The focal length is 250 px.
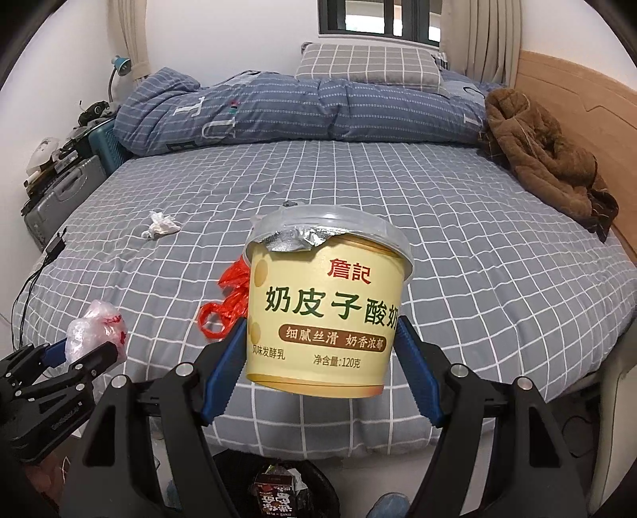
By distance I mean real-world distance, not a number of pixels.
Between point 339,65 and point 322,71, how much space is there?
0.077 m

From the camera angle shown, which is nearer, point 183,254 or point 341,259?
point 341,259

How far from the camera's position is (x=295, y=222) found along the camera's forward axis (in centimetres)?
9.4

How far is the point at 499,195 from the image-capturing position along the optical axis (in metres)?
0.519

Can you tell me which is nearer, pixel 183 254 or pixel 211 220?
pixel 183 254

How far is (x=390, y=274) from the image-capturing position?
0.099m

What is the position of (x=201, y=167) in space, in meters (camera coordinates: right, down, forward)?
(-0.392, -0.295, 0.676)

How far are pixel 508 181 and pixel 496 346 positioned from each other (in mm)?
643

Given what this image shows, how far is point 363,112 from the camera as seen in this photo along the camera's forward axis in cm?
71.4

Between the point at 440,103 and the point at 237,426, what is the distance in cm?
104.1

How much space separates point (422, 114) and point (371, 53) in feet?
1.383

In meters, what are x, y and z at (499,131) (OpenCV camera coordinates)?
(0.616, -0.453, 0.611)

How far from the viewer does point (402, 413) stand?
211mm

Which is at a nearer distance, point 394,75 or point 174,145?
point 394,75

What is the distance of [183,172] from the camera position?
2.165 ft

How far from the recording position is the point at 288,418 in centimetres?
20.6

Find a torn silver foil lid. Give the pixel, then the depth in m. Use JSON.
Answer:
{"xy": [294, 238], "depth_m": 0.091}

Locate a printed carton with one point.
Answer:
[275,494]

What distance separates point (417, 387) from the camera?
0.078 meters
